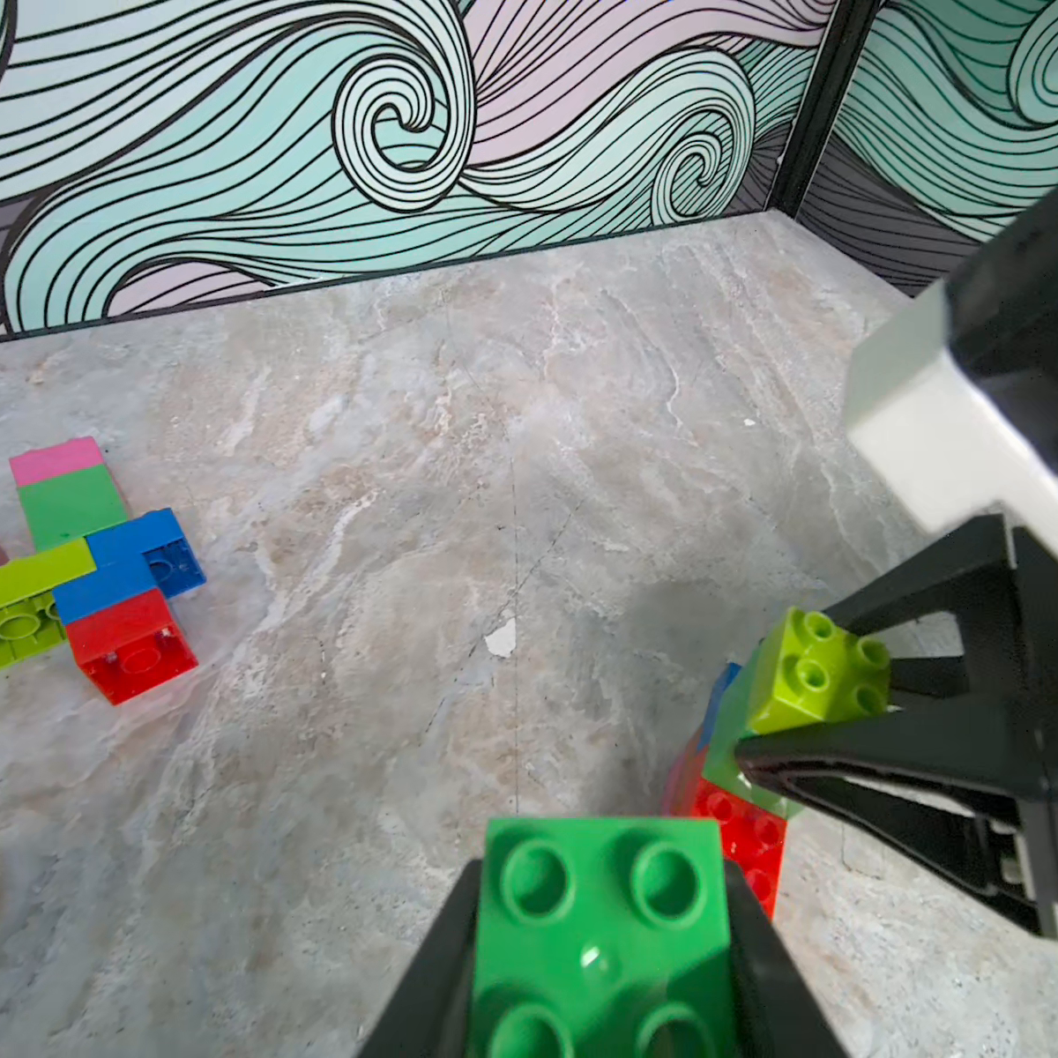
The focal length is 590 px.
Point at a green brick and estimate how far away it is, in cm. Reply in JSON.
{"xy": [600, 927], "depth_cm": 7.1}
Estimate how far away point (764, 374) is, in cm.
48.4
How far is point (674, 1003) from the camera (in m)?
0.069
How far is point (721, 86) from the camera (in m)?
0.619
